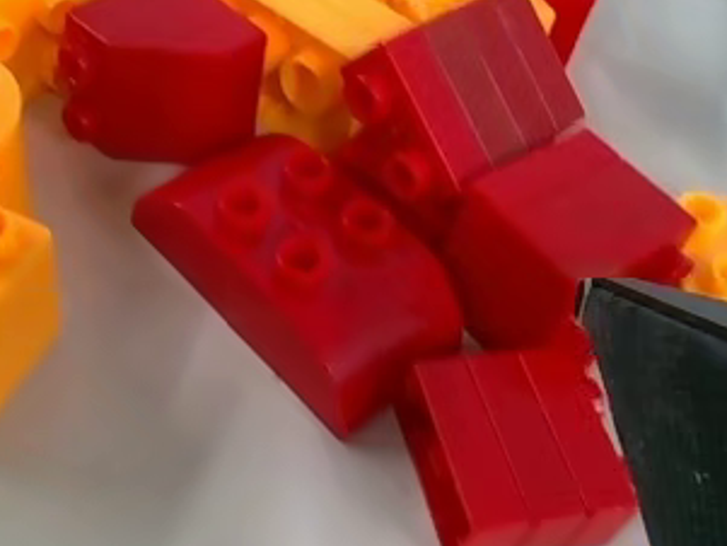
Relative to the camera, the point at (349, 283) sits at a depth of 0.169 m.
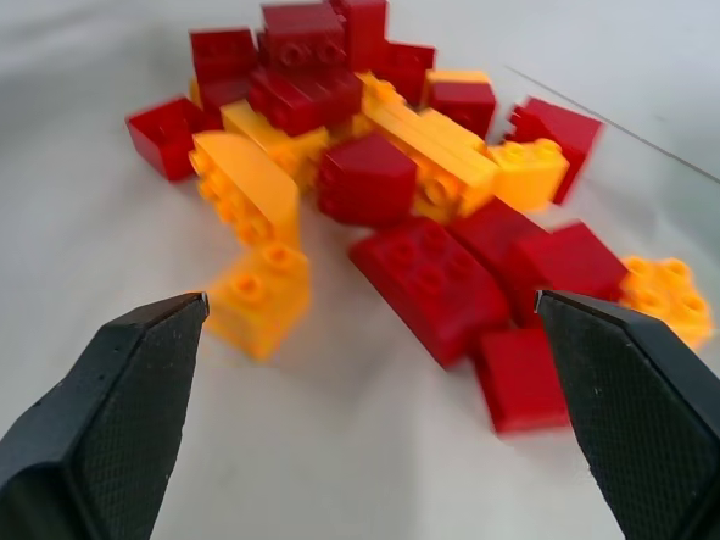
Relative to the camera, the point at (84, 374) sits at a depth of 0.064 m.
